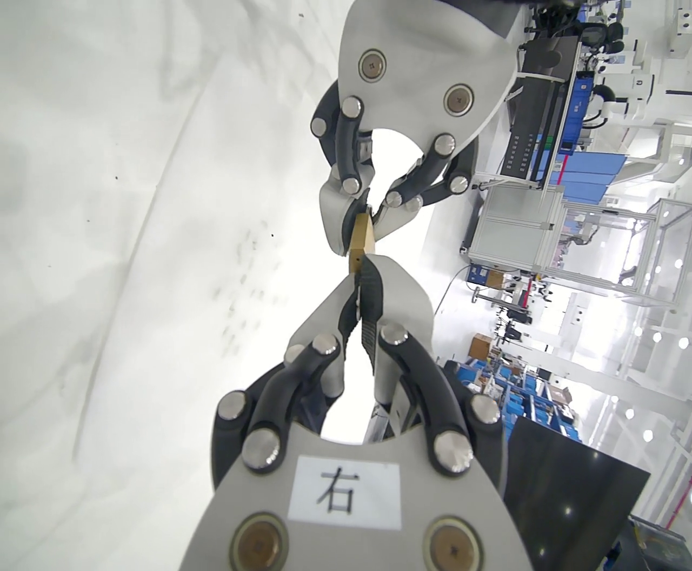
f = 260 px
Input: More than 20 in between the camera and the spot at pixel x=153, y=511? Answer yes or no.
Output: no
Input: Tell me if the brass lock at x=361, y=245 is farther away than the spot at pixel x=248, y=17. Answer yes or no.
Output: no
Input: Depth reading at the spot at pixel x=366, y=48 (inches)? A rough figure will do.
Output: It's 4 in away.
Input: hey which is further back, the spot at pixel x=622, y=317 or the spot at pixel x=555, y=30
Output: The spot at pixel x=622, y=317 is the farther one.
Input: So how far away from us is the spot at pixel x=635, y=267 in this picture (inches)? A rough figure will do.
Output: Roughly 94 in.
